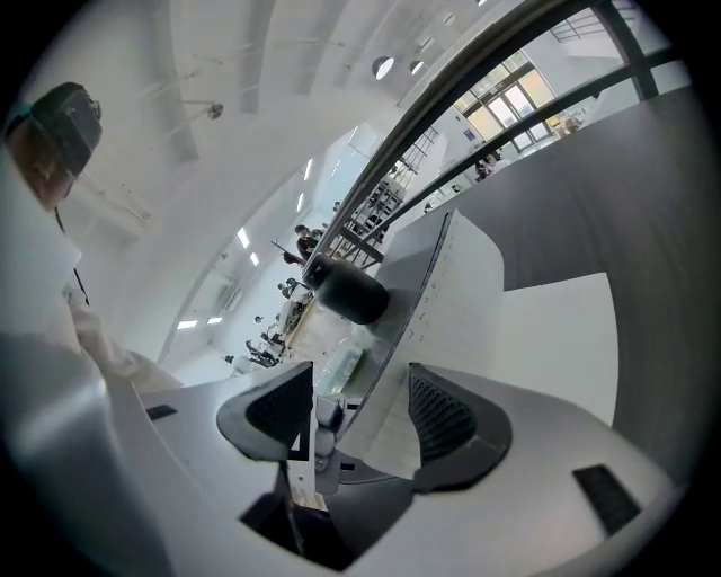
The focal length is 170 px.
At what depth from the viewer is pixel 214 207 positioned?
74.70 inches

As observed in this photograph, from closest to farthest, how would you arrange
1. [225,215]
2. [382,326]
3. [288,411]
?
[288,411] < [382,326] < [225,215]

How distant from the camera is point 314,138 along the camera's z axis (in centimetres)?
277.1

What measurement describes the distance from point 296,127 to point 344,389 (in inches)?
163.78

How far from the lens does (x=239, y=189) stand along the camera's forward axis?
208.7cm

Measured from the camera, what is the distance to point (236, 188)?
6.747 ft

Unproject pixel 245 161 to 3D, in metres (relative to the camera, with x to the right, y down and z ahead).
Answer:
(-1.895, -1.946, 2.109)

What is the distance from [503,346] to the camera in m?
0.158

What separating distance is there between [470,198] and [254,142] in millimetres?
3557

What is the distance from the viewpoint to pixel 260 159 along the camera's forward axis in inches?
88.41

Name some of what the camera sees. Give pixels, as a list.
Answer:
- thin cover (456, 299)
- white page (551, 337)

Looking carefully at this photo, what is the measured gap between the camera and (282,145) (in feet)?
7.986

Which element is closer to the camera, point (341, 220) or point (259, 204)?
point (341, 220)

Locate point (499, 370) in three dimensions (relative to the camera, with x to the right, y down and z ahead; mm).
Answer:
(154, 99, 147)

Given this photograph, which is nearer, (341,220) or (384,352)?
(384,352)

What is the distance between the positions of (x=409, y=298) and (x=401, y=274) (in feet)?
0.359

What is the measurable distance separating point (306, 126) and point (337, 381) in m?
4.252

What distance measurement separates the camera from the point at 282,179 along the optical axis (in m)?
2.453
